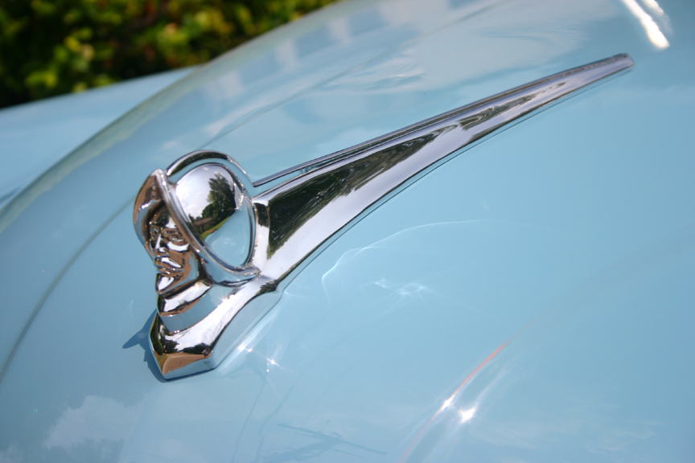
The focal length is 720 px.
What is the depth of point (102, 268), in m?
0.527
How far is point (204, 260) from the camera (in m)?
0.428
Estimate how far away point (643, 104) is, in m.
0.550
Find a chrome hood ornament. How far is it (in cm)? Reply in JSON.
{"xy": [290, 215], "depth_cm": 47.7}
